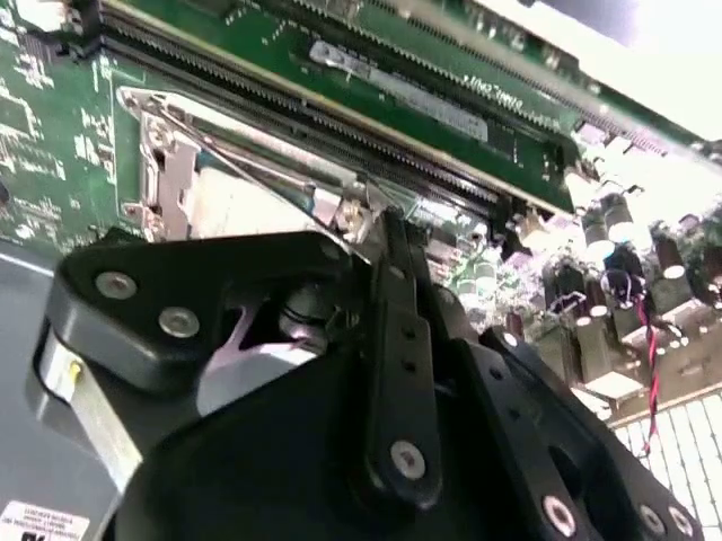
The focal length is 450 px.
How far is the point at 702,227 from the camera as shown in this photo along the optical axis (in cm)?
14.3

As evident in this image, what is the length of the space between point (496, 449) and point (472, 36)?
6.1 cm

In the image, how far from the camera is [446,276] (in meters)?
0.181

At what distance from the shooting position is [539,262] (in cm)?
16.7

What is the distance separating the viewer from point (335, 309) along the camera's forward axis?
113 millimetres

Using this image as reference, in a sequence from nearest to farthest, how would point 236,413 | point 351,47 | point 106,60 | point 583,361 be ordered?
point 236,413, point 351,47, point 106,60, point 583,361

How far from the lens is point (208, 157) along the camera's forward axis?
0.488ft

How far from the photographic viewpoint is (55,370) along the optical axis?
0.075 metres

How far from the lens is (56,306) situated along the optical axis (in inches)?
2.74

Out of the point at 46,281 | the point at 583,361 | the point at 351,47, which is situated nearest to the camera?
the point at 351,47

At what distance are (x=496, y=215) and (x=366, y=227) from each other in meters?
0.044

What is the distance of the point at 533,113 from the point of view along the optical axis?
0.124 m

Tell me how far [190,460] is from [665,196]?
149mm

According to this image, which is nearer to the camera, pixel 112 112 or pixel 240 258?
pixel 240 258

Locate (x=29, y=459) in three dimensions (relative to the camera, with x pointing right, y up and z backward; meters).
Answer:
(-0.133, -0.077, -0.179)

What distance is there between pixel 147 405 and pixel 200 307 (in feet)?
0.058

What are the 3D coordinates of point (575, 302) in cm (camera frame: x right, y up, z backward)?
(7.9, -1.3, -16.3)

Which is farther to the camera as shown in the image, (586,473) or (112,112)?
(112,112)

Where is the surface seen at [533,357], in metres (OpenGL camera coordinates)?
(0.045, -0.023, -0.115)

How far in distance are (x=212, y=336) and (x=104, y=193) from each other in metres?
0.141

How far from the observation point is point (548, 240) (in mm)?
135

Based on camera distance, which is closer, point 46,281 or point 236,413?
point 236,413

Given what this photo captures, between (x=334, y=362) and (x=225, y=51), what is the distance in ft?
0.223
